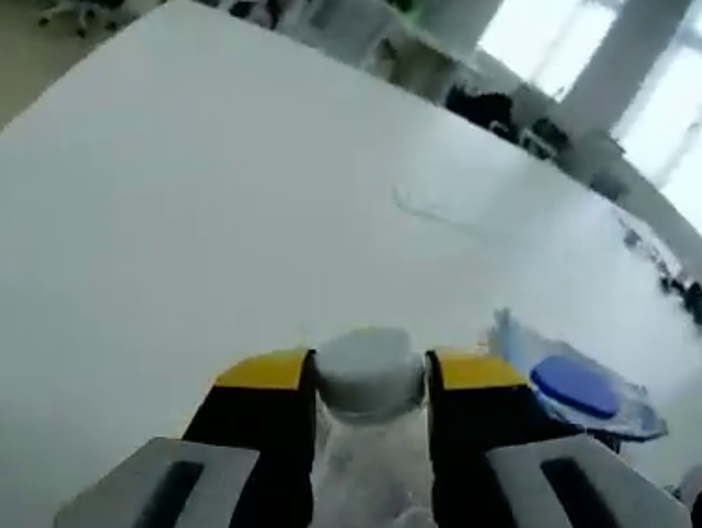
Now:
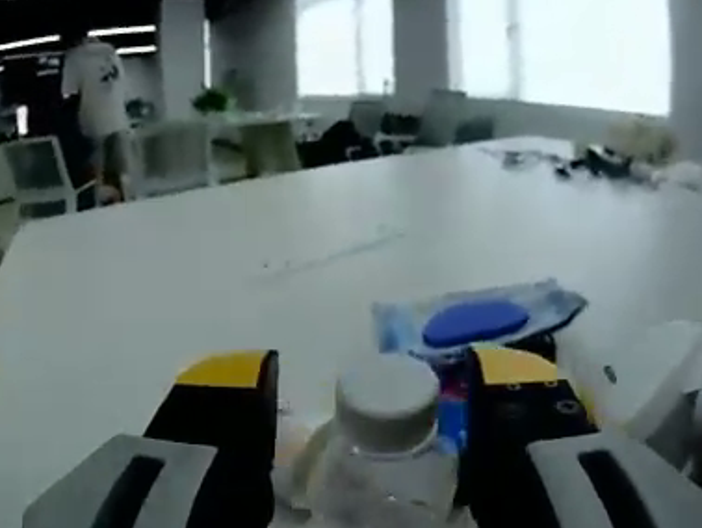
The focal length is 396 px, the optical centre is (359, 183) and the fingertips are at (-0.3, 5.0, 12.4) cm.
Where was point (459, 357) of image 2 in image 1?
[555, 416]
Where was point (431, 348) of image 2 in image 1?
[538, 390]
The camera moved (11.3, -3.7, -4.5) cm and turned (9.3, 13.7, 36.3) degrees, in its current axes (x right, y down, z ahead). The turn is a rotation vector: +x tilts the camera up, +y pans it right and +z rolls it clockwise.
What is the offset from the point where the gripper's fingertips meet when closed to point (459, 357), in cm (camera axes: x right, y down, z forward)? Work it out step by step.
In image 1: (555, 416)
Lens distortion: too large to triangulate
Depth by eye ≈ 32.6 cm
Right of the camera ≈ 9.0 cm
Down from the camera ≈ 15.7 cm
From the fingertips = (right, down, depth) − fingertips = (9.0, 15.7, 32.6) − (-0.3, 5.0, 12.4) = (9.3, 10.7, 20.2) cm
Between the fingers? no
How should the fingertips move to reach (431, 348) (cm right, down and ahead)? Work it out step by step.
In image 1: (538, 390)
Lens distortion: too large to triangulate
Depth by eye ≈ 35.7 cm
Right of the camera ≈ 7.0 cm
Down from the camera ≈ 16.0 cm
From the fingertips = (right, down, depth) − fingertips = (7.0, 16.0, 35.7) − (-0.3, 5.0, 12.4) = (7.3, 11.0, 23.3) cm
Between the fingers? no
